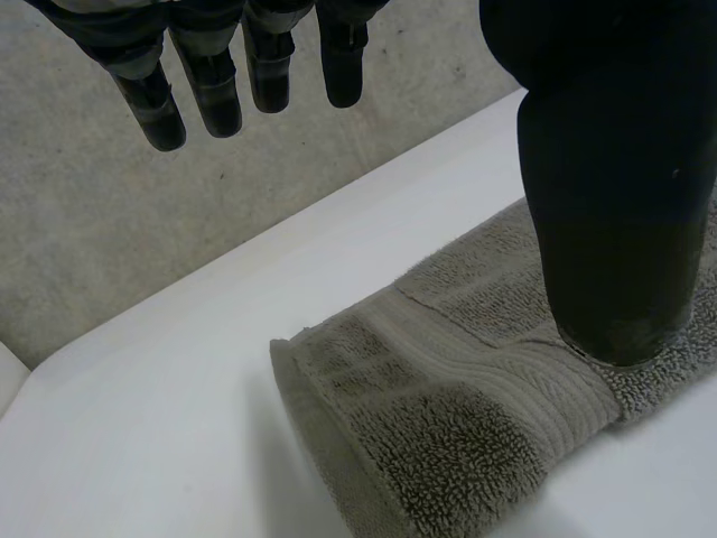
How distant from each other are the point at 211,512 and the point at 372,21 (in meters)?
0.67

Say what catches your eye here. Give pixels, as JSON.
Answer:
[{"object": "towel", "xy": [449, 416]}]

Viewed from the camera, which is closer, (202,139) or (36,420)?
(36,420)

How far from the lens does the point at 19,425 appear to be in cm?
43.5

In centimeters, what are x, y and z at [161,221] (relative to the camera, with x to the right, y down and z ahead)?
(-27.8, -7.2, 61.6)

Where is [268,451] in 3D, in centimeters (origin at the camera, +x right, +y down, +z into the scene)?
(-5.0, 9.9, 24.2)

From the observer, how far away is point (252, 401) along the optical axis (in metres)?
0.29

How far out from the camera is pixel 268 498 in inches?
8.39

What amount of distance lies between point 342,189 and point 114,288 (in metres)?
0.36

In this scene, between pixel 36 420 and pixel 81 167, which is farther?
pixel 81 167

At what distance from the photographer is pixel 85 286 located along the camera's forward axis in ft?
1.97

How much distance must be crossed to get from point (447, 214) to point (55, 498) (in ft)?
1.24

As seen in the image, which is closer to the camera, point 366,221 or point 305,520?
point 305,520

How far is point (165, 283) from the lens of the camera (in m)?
0.64

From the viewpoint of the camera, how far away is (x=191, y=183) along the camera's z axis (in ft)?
2.02

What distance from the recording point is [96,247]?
0.59 meters

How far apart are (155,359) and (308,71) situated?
0.45 meters

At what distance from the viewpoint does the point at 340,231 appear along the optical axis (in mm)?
511
